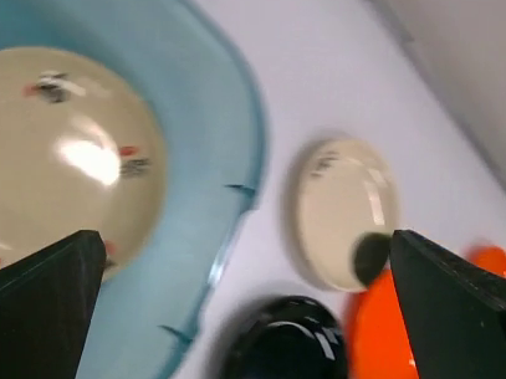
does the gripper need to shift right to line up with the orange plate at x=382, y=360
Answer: Yes.
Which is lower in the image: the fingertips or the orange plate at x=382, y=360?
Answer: The orange plate at x=382, y=360.
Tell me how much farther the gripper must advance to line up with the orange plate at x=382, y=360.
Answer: 97 mm.
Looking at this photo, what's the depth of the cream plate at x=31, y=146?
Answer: 300 mm.
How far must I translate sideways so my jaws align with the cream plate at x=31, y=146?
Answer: Left 138 mm.
